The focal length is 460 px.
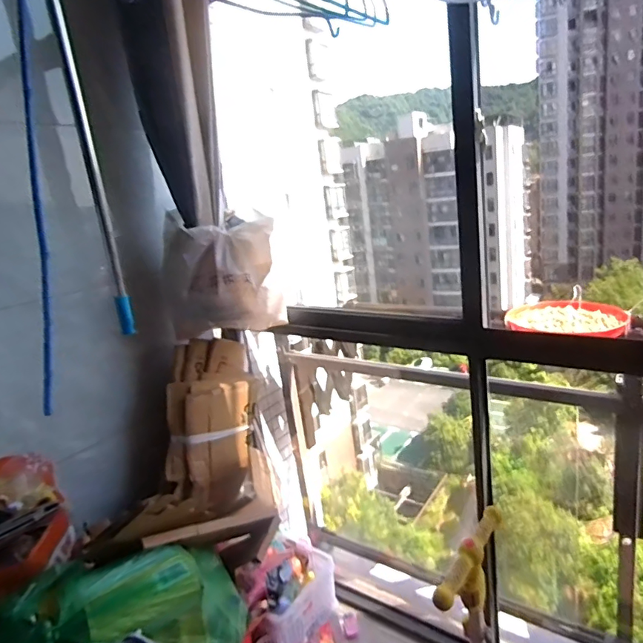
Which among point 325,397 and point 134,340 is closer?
point 134,340

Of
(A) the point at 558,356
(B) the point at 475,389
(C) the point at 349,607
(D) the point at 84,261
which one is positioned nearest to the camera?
(A) the point at 558,356

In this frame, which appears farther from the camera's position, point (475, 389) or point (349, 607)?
point (349, 607)

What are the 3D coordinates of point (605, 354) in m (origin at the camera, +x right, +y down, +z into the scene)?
(0.656, 0.075, 0.969)

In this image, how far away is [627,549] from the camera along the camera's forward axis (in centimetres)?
110.4

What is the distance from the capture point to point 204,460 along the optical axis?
140.5 centimetres

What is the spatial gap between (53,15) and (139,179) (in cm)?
50.2

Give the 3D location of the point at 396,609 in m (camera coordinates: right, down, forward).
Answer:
(0.283, 1.013, 1.647)

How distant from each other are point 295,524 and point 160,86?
1.626m

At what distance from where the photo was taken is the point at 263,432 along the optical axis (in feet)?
6.096

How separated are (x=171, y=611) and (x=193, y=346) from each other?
0.658 meters

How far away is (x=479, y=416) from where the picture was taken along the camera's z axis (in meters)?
1.109

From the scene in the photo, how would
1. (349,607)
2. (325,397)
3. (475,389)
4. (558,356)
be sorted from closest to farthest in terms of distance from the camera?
(558,356), (475,389), (349,607), (325,397)

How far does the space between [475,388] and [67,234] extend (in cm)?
111.0

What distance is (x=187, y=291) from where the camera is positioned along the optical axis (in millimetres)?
1282

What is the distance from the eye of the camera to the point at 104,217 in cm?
94.7

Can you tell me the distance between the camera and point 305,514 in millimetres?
1873

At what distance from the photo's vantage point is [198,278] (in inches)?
51.02

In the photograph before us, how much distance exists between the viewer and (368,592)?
5.646 ft

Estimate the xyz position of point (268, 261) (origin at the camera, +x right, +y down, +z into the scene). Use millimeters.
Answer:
(-133, -169, 1271)

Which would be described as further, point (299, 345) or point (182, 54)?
point (299, 345)

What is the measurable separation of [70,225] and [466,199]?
3.317 feet

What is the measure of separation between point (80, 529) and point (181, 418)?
33.1 centimetres
